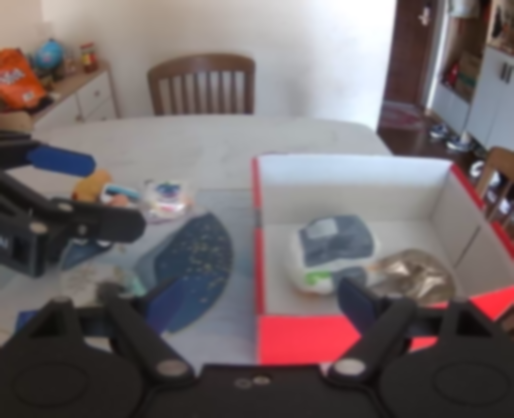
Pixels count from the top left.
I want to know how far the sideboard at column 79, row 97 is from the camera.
Approximately 983 millimeters.

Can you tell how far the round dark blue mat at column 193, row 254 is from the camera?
Approximately 381 millimeters.

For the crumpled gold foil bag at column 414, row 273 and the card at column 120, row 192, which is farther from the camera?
The card.

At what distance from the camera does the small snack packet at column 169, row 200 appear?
Approximately 405 millimeters.

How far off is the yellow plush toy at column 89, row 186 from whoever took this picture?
Approximately 431 millimeters.

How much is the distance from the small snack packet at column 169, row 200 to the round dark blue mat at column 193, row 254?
Approximately 85 millimeters.

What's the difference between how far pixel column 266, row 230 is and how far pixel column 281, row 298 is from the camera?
Approximately 83 millimeters.

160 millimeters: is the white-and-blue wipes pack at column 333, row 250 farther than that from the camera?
Yes.

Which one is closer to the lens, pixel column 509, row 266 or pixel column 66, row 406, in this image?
Pixel column 66, row 406.

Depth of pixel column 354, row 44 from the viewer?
Approximately 1113 millimeters.

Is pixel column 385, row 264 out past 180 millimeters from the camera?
Yes.

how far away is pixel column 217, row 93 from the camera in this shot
Approximately 1258 millimeters.

